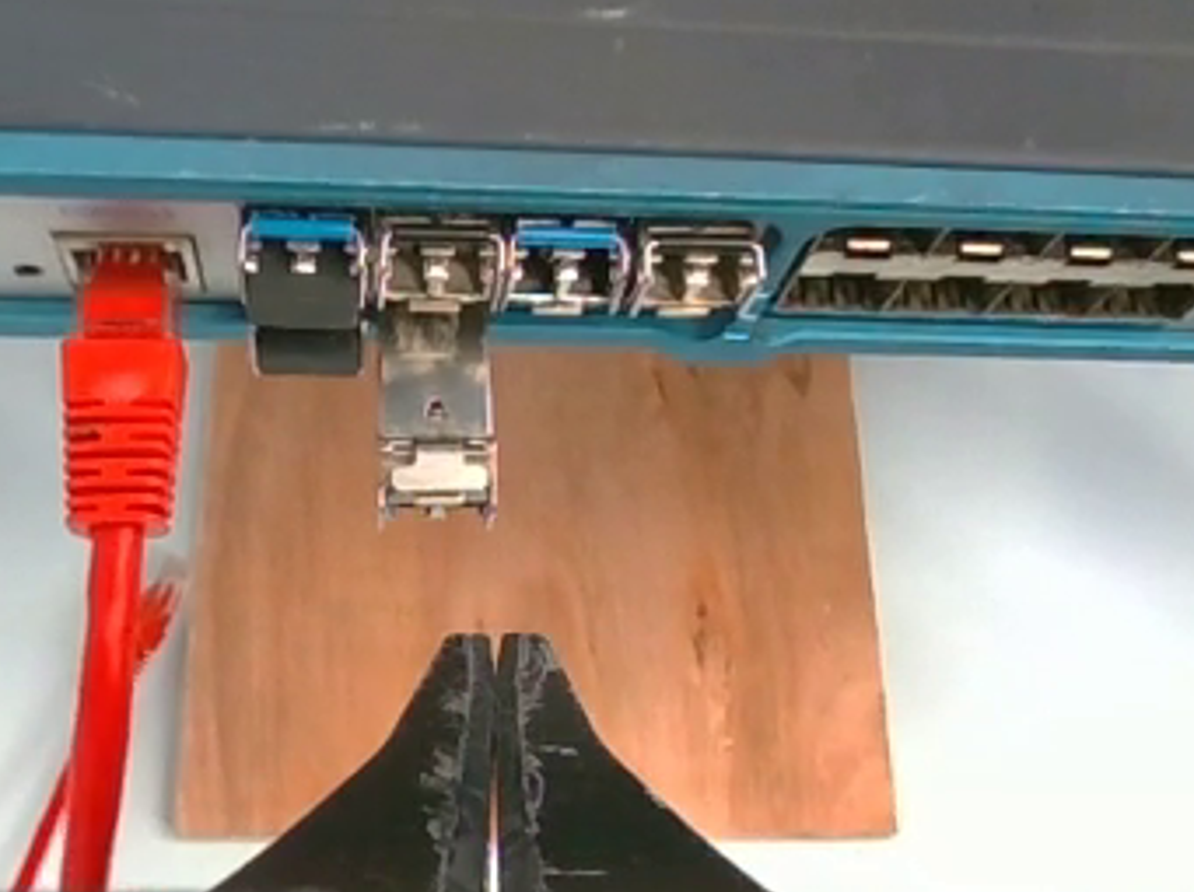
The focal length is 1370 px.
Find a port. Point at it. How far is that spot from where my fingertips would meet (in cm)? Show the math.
Where the fingertips would meet: at (492, 666), depth: about 14.9 cm
Port: at (572, 264), depth: about 15.2 cm
Ahead = object depth - fingertip depth = 15.2 - 14.9 = 0.3 cm
Right of the fingertips: about 0.9 cm
Down from the fingertips: about -4.4 cm
Total distance = sqrt(ahead^2 + right^2 + down^2) = sqrt(0.3^2 + 0.9^2 + (-4.4)^2) = 4.5 cm
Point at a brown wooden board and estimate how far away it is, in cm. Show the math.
Position in the image: (681, 536)
Edge pixels: (190, 592), (870, 592)
Size in pixels = 870 - 190 = 680 px
Real size: about 21.9 cm
Distance = focal length * real size / size in pixels = 1370 * 21.9 / 680 = 44.1 cm
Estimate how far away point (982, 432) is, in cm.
48.2
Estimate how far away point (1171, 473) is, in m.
0.483
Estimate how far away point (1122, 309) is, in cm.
18.5
